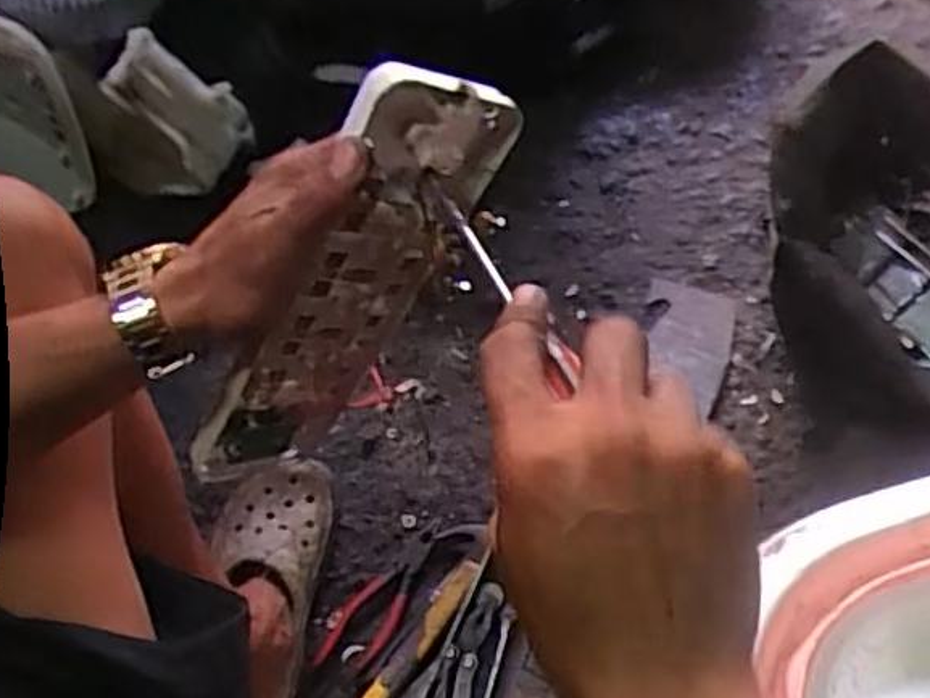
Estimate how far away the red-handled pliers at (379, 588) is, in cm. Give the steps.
Opposite edges: (437, 535), (312, 670)
Actual size across the line of sight ≈ 17.6 cm
Size in the image = √((437 − 312)² + (670 − 535)²) = 184 px
Focal length ≈ 930 px
Distance from the camera = focal length × actual size / size in the image = 930 × 17.6 / 184 = 89.0 cm
